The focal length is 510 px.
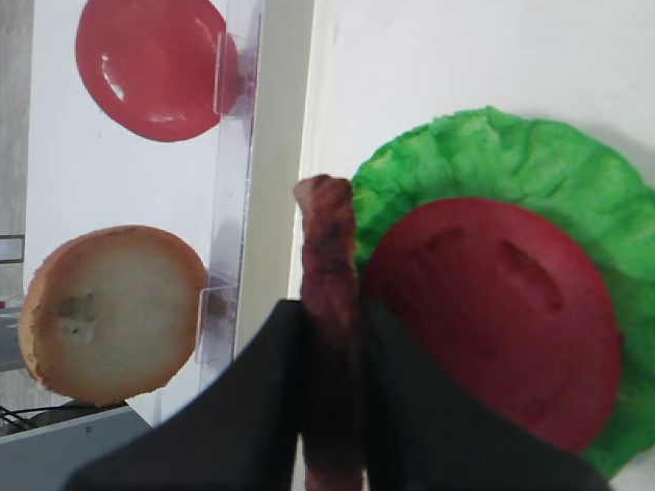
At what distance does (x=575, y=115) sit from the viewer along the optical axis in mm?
158

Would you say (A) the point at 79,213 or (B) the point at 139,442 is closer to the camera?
(B) the point at 139,442

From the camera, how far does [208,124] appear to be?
268 millimetres

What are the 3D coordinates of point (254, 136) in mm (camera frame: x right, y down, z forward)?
(-34, -51, 237)

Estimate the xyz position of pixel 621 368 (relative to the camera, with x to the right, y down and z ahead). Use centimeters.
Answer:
(7.4, 3.1, 12.9)

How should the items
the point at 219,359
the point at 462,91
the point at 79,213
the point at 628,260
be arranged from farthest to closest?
1. the point at 79,213
2. the point at 219,359
3. the point at 462,91
4. the point at 628,260

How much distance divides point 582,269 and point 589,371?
0.083 ft

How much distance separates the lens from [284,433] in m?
0.084

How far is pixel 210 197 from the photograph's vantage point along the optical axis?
0.321 meters

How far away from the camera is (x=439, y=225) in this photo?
15.6cm

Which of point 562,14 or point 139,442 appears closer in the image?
point 139,442

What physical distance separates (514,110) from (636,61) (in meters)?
0.037

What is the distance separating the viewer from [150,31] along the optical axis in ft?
0.787

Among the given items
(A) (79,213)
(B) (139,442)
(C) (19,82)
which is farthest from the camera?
(C) (19,82)

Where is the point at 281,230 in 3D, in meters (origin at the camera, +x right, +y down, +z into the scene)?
(-0.023, -0.008, 0.254)

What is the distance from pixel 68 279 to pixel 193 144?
0.125m

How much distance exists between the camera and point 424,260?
160 mm

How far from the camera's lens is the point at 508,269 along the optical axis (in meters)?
0.142

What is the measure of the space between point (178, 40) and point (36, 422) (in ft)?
3.799

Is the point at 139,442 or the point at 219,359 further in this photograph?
the point at 219,359

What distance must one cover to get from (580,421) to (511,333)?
0.087 feet

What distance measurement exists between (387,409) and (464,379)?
0.081 meters

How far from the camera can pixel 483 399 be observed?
0.485ft
